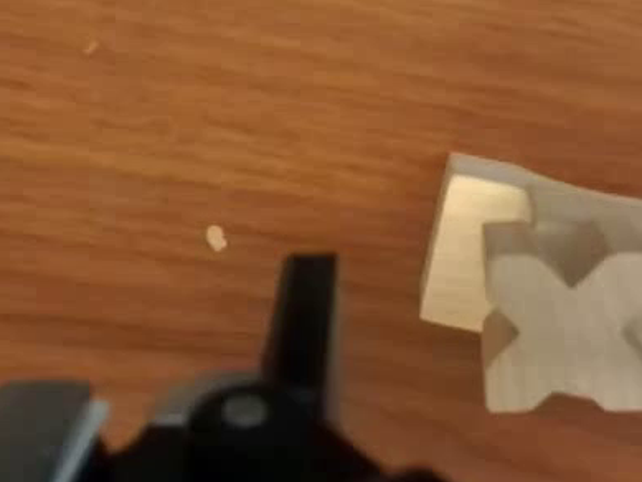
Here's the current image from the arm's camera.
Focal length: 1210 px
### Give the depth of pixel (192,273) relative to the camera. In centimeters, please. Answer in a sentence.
Along the camera's viewing axis, pixel (192,273) is 26.9 cm out.

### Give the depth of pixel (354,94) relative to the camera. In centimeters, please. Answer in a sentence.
Along the camera's viewing axis, pixel (354,94) is 25.7 cm out.

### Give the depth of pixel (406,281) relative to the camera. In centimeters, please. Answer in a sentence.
Along the camera's viewing axis, pixel (406,281) is 26.4 cm out.

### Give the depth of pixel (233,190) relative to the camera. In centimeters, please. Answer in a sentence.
Along the camera's viewing axis, pixel (233,190) is 26.4 cm out.

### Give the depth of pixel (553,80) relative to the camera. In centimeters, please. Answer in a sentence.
Along the camera's viewing axis, pixel (553,80) is 25.2 cm out.

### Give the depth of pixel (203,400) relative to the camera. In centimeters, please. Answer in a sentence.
Along the camera's viewing axis, pixel (203,400) is 12.1 cm out.

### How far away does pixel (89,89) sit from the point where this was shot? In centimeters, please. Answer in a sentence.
From the viewpoint of this photo, pixel (89,89) is 26.2 cm away.

